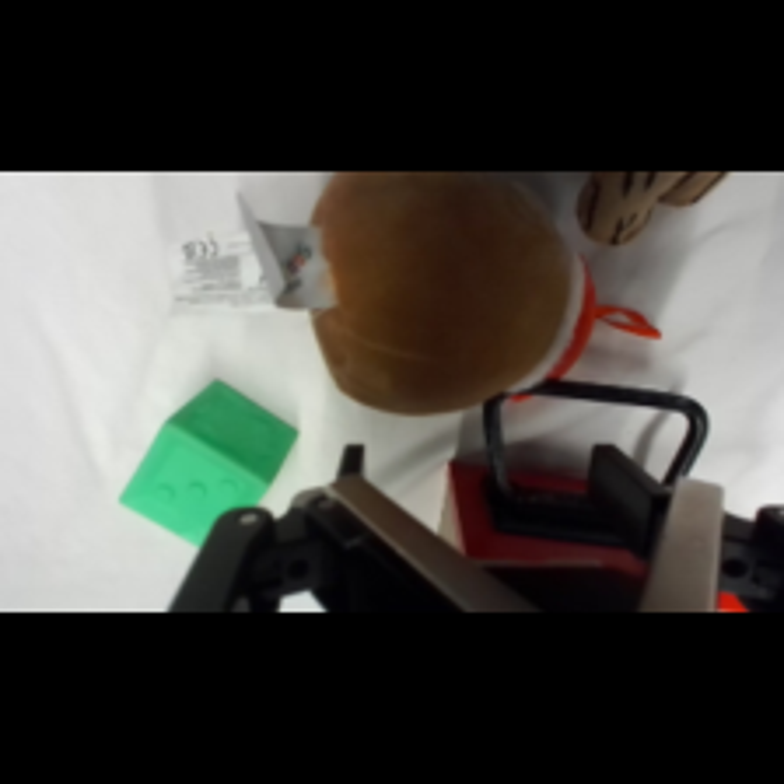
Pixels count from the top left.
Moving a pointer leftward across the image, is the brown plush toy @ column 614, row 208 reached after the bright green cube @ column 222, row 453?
no
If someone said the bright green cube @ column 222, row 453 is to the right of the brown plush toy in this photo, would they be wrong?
yes
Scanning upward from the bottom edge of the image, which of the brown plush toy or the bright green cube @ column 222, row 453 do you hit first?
the bright green cube
